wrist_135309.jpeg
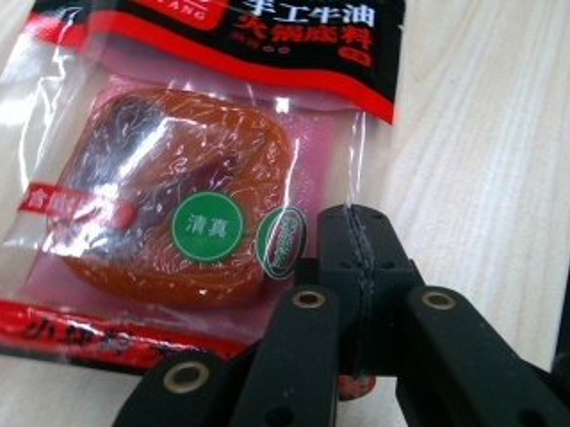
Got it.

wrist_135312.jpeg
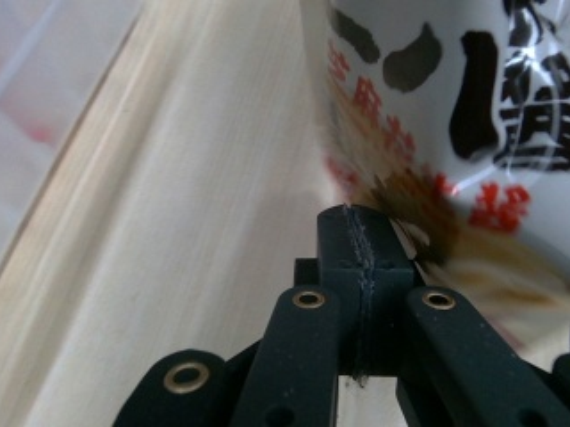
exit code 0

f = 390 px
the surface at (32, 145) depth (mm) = 145
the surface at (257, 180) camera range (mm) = 169
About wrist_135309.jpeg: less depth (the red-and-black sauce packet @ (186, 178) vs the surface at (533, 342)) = red-and-black sauce packet @ (186, 178)
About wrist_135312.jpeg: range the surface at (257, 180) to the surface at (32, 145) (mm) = 83
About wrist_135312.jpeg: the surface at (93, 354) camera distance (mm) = 143
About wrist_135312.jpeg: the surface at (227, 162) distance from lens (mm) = 172
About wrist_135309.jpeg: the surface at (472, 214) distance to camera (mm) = 125
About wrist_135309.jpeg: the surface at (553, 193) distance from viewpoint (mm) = 129
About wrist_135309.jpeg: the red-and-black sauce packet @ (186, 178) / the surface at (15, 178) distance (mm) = 66
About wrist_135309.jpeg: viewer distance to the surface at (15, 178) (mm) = 123
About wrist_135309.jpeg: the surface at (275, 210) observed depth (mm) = 93
